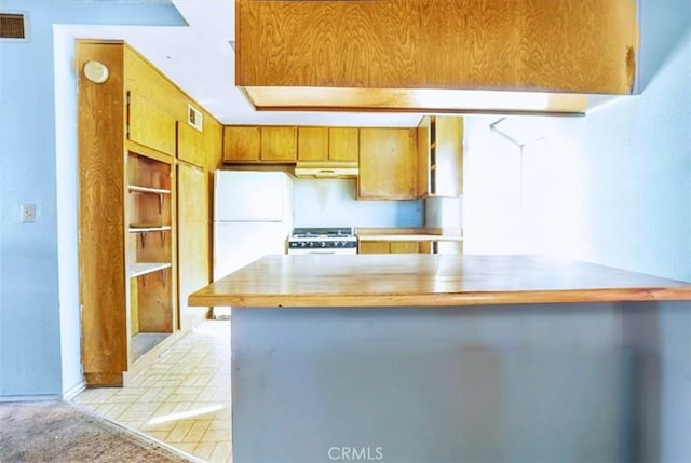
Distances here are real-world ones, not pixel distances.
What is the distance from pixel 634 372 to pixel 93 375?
286 centimetres

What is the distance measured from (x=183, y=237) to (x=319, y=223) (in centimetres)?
173

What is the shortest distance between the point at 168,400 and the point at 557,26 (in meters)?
2.64

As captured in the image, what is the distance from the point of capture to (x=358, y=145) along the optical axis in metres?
4.36

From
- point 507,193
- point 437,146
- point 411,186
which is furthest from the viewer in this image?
point 411,186

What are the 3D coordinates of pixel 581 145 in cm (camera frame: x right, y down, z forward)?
(103, -38, 165)

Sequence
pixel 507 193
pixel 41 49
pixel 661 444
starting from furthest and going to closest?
pixel 507 193, pixel 41 49, pixel 661 444

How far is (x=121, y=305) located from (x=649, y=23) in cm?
296

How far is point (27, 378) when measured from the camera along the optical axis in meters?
2.22

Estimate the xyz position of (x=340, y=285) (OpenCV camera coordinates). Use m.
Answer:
(-0.02, 0.17, 1.18)

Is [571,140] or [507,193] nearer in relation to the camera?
[571,140]

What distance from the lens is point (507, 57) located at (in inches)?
52.3

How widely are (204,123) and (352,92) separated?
2932mm

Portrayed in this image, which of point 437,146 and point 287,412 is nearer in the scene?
point 287,412

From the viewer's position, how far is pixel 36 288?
2.21m

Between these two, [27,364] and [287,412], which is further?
[27,364]

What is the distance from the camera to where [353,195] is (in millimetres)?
4652

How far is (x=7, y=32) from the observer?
2176 millimetres

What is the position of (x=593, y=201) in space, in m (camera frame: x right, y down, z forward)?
(1.03, -0.13, 1.58)

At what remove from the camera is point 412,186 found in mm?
4355

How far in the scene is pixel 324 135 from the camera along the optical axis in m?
4.35

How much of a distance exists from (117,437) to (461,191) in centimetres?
299

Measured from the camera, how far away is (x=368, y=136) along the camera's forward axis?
4.36m
